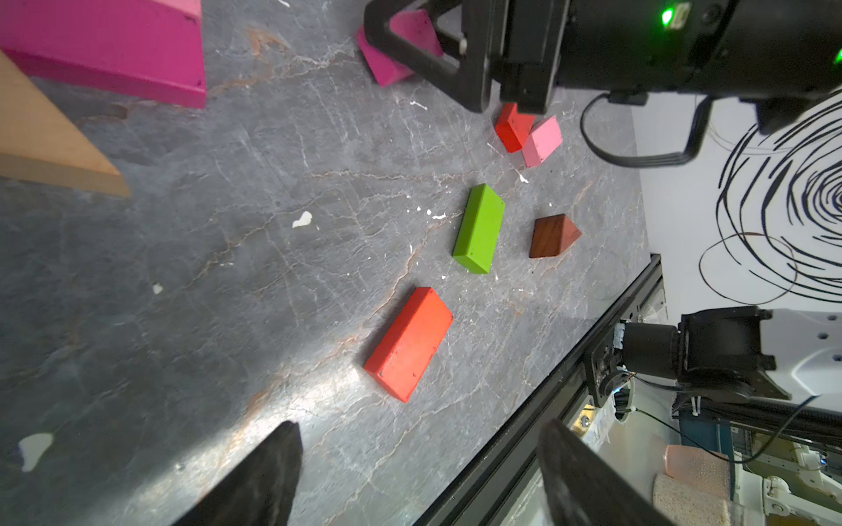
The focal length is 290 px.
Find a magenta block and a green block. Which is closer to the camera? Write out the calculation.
Magenta block: at (410, 24), depth ≈ 18.4 cm
Green block: at (475, 247), depth ≈ 21.6 cm
Compare the depths: 18.4 < 21.6
Closer: magenta block
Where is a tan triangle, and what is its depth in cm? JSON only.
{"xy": [68, 168], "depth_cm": 8.5}
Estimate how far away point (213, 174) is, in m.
0.128
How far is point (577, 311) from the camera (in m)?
0.353
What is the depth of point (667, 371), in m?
0.351
